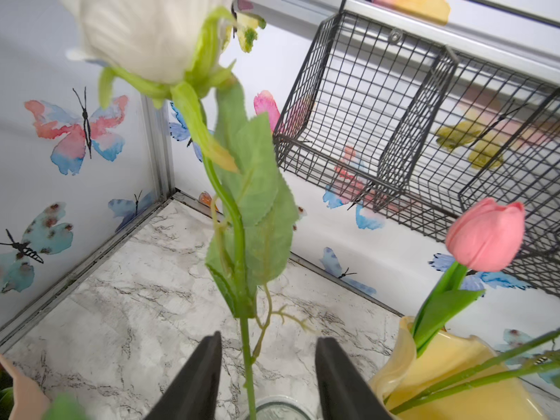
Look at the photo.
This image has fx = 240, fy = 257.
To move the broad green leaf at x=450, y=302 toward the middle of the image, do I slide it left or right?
left
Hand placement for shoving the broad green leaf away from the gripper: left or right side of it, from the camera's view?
left
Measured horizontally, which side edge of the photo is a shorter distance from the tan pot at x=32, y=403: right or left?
left
